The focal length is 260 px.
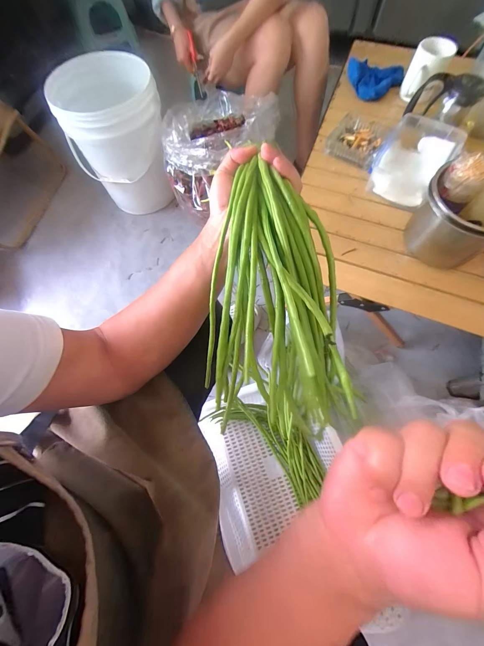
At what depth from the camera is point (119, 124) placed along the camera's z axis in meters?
0.76

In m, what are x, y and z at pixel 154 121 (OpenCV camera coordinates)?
(-0.263, -0.605, 0.789)

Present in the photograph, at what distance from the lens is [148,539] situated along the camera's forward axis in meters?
0.30

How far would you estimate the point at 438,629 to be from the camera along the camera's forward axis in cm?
61.7

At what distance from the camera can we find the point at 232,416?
79.2cm

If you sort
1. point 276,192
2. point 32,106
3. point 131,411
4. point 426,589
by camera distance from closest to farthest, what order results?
point 426,589
point 276,192
point 131,411
point 32,106

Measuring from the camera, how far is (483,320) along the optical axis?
0.49 m

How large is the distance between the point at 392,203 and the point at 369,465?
607mm

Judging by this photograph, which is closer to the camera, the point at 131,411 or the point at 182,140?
the point at 131,411

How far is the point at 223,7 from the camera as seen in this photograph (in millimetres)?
710

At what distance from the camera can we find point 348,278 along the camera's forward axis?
0.53 meters

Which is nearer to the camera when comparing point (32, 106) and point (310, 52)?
point (310, 52)

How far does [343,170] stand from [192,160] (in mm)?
379

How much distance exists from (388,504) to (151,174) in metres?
1.02

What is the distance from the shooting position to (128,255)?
1.06 meters

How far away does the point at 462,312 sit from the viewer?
49.7cm

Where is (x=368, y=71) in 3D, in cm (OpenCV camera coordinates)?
(34.1, -67.8, 71.0)

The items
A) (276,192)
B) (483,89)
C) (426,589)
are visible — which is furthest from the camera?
(483,89)

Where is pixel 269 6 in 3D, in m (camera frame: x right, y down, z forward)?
(0.069, -0.780, 0.649)

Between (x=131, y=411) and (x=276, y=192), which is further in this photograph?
(x=131, y=411)

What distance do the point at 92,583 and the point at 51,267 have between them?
3.883ft

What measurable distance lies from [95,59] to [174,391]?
1043mm

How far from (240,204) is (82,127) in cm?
82.4
